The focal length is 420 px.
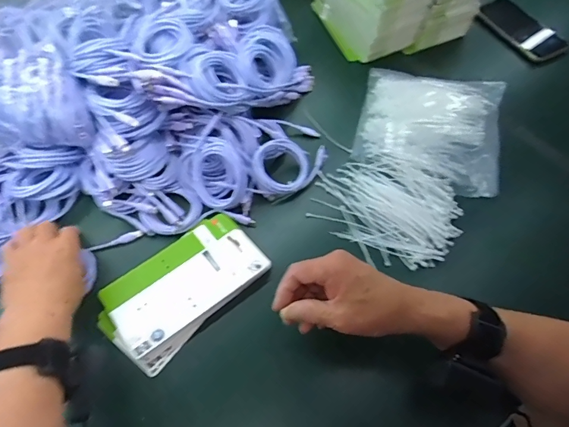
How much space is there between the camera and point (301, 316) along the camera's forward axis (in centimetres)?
41.3

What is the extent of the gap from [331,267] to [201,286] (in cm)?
17.5

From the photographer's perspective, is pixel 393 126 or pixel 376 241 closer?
pixel 376 241

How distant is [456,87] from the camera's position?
624mm

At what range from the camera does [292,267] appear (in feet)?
1.385

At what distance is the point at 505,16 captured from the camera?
72.0 centimetres

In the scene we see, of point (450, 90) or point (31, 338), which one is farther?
point (450, 90)

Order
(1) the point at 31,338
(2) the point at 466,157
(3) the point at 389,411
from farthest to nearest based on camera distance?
(2) the point at 466,157 > (3) the point at 389,411 > (1) the point at 31,338

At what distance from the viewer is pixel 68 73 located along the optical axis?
52.6cm

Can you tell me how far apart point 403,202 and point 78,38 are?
51.1 centimetres

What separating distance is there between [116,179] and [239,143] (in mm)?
171

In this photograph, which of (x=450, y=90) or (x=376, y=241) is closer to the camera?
(x=376, y=241)

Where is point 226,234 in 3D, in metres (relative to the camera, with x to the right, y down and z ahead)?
(-0.074, 0.026, 0.535)

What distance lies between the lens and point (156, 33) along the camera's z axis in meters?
0.570

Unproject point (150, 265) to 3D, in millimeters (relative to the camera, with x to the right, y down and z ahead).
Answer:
(-167, 65, 516)

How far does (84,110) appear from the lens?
53.0 centimetres

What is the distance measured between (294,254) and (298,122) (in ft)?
0.752

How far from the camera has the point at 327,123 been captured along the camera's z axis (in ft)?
2.116

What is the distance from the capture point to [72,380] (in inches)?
15.06

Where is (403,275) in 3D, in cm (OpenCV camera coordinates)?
(14.7, 7.7, 52.0)

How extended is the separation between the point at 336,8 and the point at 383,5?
12.9 centimetres

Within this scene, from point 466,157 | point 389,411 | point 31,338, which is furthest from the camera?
point 466,157

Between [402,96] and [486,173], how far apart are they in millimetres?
163
